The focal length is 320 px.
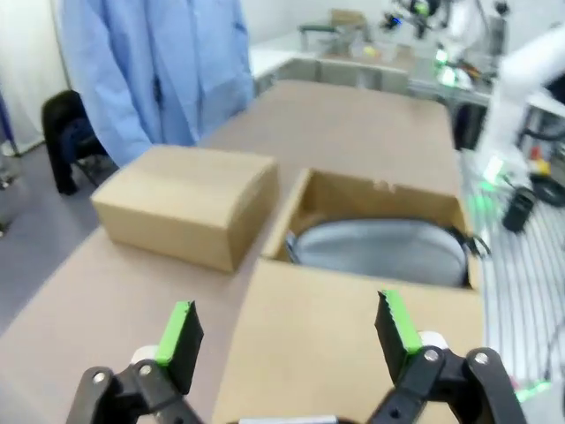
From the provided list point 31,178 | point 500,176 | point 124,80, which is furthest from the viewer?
point 31,178

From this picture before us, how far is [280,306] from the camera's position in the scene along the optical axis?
30.0 cm

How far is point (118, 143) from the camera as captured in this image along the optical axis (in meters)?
0.584

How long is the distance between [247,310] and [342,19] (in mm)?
2573

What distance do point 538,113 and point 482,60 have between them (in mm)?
731

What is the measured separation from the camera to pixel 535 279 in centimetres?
54.9

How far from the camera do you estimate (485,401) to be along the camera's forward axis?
0.067 metres

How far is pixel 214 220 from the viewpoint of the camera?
14.76 inches

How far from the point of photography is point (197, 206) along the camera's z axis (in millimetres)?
397

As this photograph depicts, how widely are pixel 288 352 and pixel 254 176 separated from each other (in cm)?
25.3

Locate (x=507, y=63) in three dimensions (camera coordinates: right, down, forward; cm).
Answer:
(58.6, -40.0, 61.9)

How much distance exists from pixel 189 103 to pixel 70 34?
323mm

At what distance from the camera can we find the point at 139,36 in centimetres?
54.5

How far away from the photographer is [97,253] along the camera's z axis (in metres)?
0.451

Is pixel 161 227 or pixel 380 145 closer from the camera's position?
pixel 161 227

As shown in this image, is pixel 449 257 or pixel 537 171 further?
pixel 537 171

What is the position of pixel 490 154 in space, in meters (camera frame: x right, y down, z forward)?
(0.609, -0.183, 0.790)

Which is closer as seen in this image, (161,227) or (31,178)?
(161,227)

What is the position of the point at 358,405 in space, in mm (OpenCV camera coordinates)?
(65, 160, 233)

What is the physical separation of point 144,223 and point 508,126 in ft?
3.003

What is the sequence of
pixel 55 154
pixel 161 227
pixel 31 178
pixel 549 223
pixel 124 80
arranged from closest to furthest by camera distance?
pixel 161 227 → pixel 124 80 → pixel 549 223 → pixel 55 154 → pixel 31 178

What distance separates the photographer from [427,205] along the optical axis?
1.452ft

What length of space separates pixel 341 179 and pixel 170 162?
271 mm
